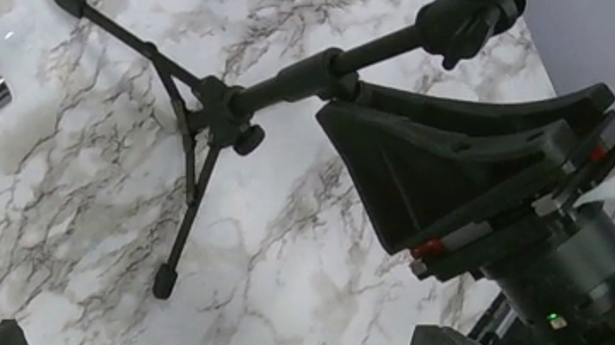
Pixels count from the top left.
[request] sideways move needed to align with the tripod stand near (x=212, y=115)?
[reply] left by 0.6 inches
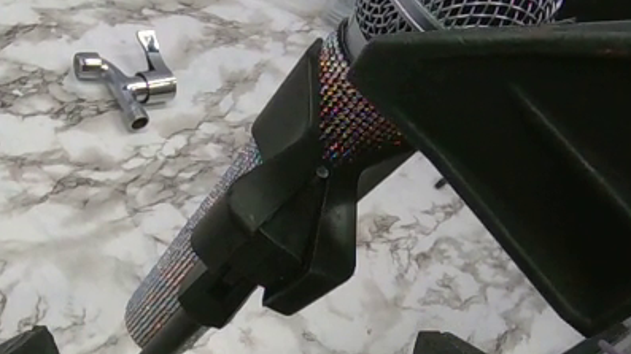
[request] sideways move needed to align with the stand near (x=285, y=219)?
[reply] right by 0.4 inches
